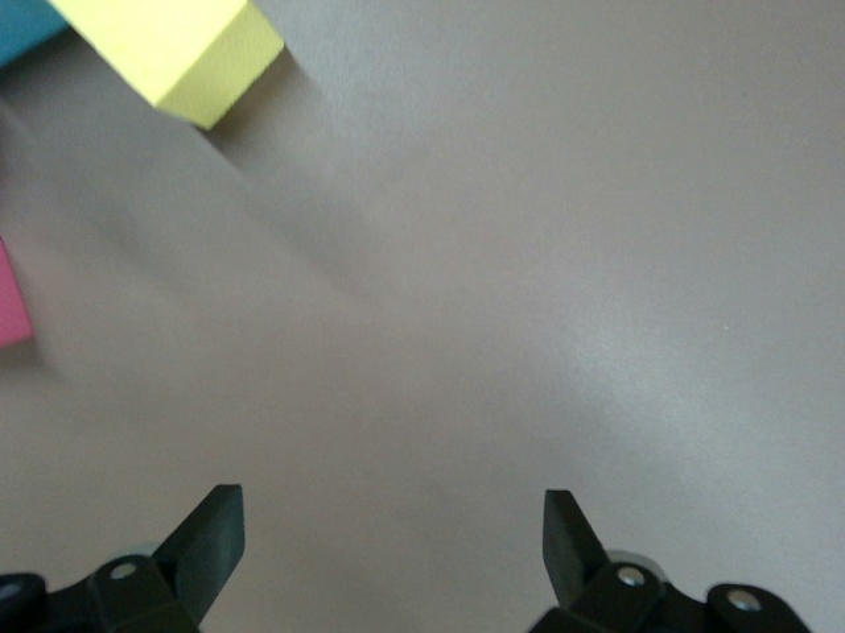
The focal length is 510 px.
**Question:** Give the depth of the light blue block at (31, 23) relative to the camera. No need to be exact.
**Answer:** The distance from the camera to the light blue block at (31, 23) comes out to 24 centimeters.

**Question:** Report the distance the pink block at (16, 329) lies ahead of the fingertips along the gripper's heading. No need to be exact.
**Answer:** The forward offset of the pink block at (16, 329) from the gripper's fingertips along the gripper's pointing direction is 12 centimeters.

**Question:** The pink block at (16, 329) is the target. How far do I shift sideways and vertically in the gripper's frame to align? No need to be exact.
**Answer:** The sideways and vertical offset from the gripper's axis to the pink block at (16, 329) is 22 centimeters left and 5 centimeters up.

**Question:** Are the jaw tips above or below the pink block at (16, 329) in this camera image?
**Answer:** The jaw tips appear below the pink block at (16, 329) in the camera image.

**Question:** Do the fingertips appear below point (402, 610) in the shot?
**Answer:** No.

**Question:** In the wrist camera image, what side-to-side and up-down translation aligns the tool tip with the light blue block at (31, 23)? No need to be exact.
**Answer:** The sideways and vertical offset from the gripper's axis to the light blue block at (31, 23) is 18 centimeters left and 20 centimeters up.

